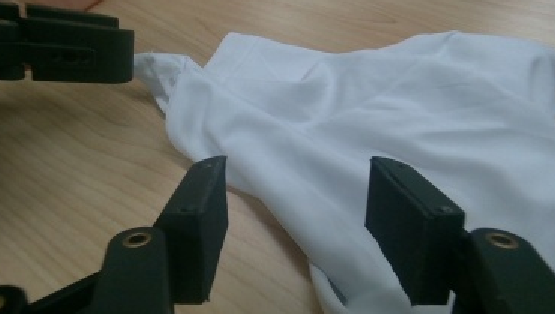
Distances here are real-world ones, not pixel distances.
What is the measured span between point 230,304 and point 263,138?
69mm

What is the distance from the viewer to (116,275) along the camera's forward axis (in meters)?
0.055

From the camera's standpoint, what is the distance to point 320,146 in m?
0.138

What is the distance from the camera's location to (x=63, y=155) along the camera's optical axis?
17.3 centimetres

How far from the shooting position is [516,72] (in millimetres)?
150

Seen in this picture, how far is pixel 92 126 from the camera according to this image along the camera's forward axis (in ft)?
0.601

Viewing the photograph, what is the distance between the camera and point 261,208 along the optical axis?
149 mm

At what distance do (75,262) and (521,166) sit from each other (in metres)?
0.179

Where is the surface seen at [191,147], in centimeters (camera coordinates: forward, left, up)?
(16.0, 4.3, 0.4)

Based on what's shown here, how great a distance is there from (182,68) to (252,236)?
9.9cm

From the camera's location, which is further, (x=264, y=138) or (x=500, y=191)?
(x=264, y=138)

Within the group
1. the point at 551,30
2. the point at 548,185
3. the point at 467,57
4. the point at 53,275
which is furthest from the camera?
the point at 551,30

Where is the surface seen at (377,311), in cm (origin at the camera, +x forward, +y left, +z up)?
(9.6, -2.9, -4.6)

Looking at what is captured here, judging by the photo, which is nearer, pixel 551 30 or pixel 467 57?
pixel 467 57

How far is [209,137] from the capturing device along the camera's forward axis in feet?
0.516

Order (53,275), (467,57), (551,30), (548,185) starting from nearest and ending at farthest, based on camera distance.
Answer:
(548,185)
(53,275)
(467,57)
(551,30)

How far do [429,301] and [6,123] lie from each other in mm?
234

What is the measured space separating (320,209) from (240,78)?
0.350 feet

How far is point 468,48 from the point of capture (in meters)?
0.161

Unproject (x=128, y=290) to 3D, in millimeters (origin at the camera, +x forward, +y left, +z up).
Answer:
(52, 24, -22)

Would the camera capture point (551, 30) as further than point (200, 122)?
Yes

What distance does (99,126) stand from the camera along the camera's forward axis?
7.20 inches

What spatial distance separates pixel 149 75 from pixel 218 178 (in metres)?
0.123
